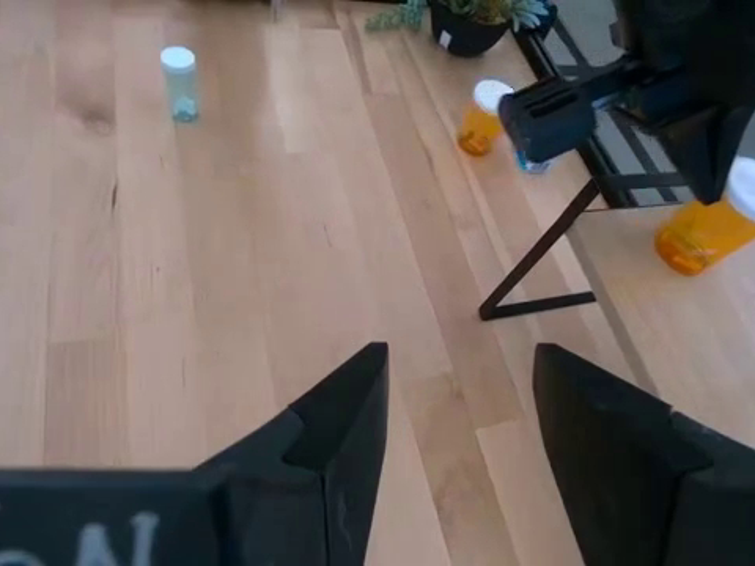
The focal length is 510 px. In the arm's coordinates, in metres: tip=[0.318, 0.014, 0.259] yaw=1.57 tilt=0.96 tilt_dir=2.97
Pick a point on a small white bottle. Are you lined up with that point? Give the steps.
Small white bottle: pixel (176, 55)
Spot straight below the gripper: (335, 528)
Gap right in the picture ≈ -0.169 m
Gap up in the picture ≈ 0.344 m
Picture right, in the arm's axes = (cos(yaw), sin(yaw)) = (cos(1.57), sin(1.57)) = (0.001, 1.000)
Picture up, in the arm's axes = (-sin(yaw), cos(yaw)) = (-1.000, 0.001)
Move = gap right × picture right + gap up × picture up = -0.169 × (0.001, 1.000) + 0.344 × (-1.000, 0.001) = (-0.344, -0.169) m
Target = tip + move = (0.318, 0.014) + (-0.344, -0.169) = (-0.026, -0.155) m
Distance to move = √((-0.344)² + (-0.169)²) = 0.383 m
Lined up (within 0.02 m)? 0.383 ≥ 0.02, so no
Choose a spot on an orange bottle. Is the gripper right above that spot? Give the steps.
Orange bottle: pixel (707, 230)
Spot straight below the gripper: (335, 528)
Gap right in the picture ≈ 0.194 m
Gap up in the picture ≈ 0.149 m
Picture right, in the arm's axes = (cos(yaw), sin(yaw)) = (cos(1.57), sin(1.57)) = (0.001, 1.000)
Picture up, in the arm's axes = (-sin(yaw), cos(yaw)) = (-1.000, 0.001)
Move = gap right × picture right + gap up × picture up = 0.194 × (0.001, 1.000) + 0.149 × (-1.000, 0.001) = (-0.149, 0.194) m
Target = tip + move = (0.318, 0.014) + (-0.149, 0.194) = (0.169, 0.208) m
Distance to move = √((-0.149)² + 0.194²) = 0.245 m
Lined up (within 0.02 m)? 0.245 ≥ 0.02, so no
